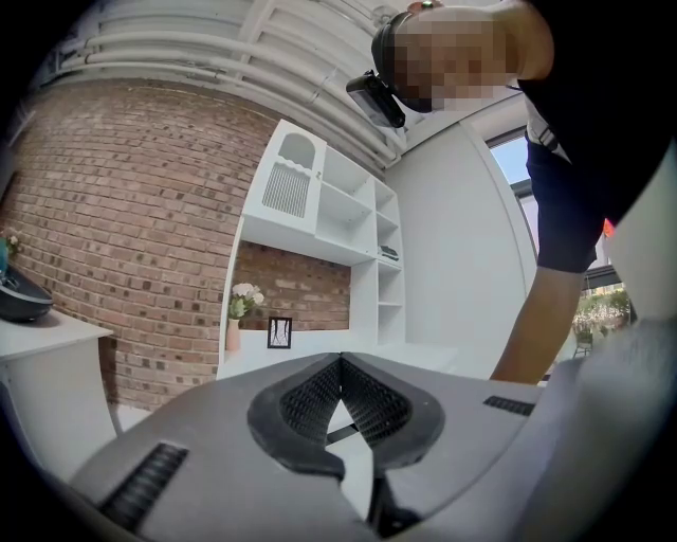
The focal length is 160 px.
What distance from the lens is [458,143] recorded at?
115.2 cm

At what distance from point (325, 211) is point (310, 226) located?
433mm

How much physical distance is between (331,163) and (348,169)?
0.442ft

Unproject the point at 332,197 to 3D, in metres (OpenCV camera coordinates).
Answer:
(-0.057, -0.443, 0.915)

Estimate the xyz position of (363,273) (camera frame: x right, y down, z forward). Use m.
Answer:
(0.138, 0.023, 1.023)

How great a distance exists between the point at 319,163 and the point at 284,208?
0.39 meters

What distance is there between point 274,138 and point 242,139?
1.687 feet

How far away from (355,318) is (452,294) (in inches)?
30.18

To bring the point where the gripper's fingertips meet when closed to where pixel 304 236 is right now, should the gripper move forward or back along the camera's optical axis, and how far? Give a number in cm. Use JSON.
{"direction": "forward", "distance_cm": 59.3}

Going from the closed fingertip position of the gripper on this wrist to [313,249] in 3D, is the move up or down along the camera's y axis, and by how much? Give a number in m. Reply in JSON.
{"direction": "up", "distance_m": 0.167}

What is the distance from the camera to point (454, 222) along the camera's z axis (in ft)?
3.76

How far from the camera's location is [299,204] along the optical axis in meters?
0.67

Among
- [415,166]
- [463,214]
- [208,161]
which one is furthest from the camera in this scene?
[415,166]

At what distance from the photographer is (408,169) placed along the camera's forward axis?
1604mm

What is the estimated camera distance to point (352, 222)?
3.833ft

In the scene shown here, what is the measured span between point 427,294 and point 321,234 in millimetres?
977

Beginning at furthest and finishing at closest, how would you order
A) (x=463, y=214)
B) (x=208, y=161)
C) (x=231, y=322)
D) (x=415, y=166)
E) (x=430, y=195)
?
(x=415, y=166) > (x=430, y=195) > (x=463, y=214) > (x=208, y=161) > (x=231, y=322)

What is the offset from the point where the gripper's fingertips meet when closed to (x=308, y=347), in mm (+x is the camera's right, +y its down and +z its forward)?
(-191, 369, 694)

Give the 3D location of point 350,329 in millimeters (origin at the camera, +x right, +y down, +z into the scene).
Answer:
(57, 396, 1016)

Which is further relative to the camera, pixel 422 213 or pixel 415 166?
pixel 415 166

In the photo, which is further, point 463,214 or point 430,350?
point 463,214

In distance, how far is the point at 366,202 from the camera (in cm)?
109.5

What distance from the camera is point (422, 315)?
121.5 centimetres

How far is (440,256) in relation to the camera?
1.20m

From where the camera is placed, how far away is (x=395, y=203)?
127.5 cm

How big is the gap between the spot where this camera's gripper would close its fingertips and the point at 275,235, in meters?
0.70
